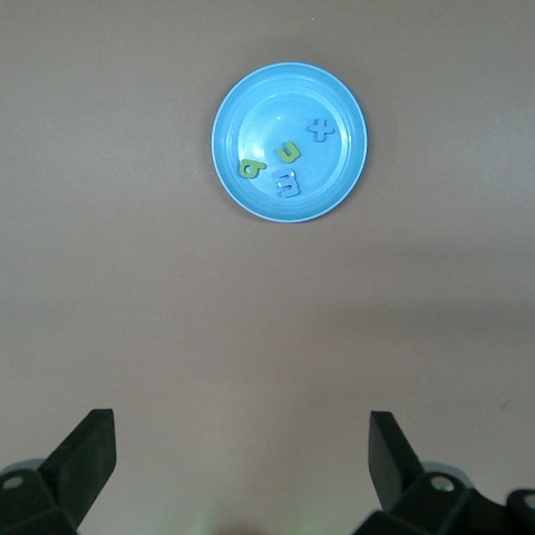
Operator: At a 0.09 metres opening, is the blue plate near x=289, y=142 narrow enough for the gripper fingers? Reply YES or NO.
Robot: NO
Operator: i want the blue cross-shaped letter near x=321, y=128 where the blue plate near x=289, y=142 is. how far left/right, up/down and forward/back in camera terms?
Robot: left: 0.042 metres, then down: 0.016 metres, then forward: 0.005 metres
